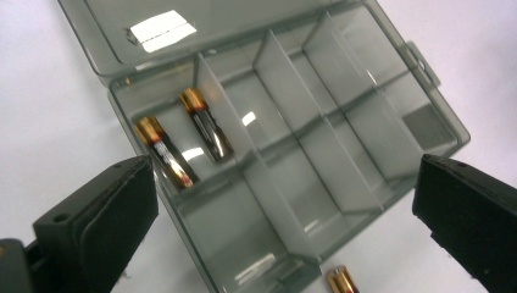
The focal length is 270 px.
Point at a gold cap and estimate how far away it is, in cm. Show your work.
Location: (194, 103)
Edges: (184, 103), (203, 95)
Apparent size = sqrt((203 - 184)^2 + (103 - 95)^2) = 21 px
Actual size: about 1.3 cm
Distance from the camera = focal length * actual size / apparent size = 270 * 1.3 / 21 = 16.7 cm
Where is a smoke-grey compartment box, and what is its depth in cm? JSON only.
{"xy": [333, 112], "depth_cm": 19.9}
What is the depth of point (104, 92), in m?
0.164
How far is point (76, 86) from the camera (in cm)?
16.0
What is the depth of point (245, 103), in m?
0.188
